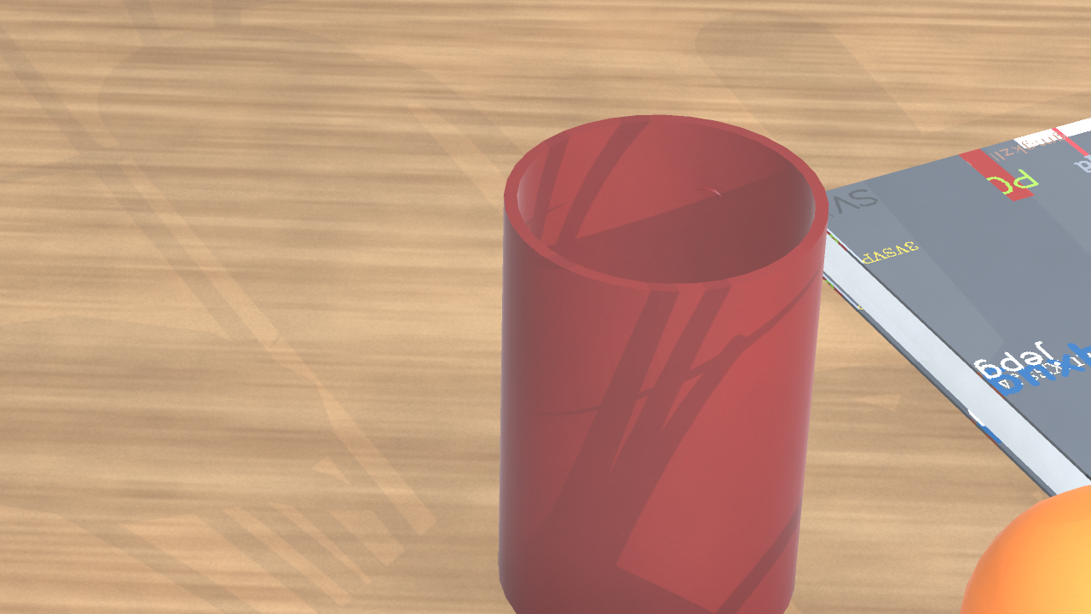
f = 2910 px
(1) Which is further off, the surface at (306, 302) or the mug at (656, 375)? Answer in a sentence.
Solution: Of the surface at (306, 302) and the mug at (656, 375), the one farther from the camera is the surface at (306, 302).
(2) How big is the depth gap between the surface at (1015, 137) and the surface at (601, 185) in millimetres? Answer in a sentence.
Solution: The depth gap between the surface at (601, 185) and the farther surface at (1015, 137) is 198 mm.
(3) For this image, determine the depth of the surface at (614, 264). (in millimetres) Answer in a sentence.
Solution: The range from the camera to the surface at (614, 264) is 705 mm.
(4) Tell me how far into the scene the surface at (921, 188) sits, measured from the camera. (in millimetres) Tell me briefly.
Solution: The surface at (921, 188) sits 832 mm from the camera.
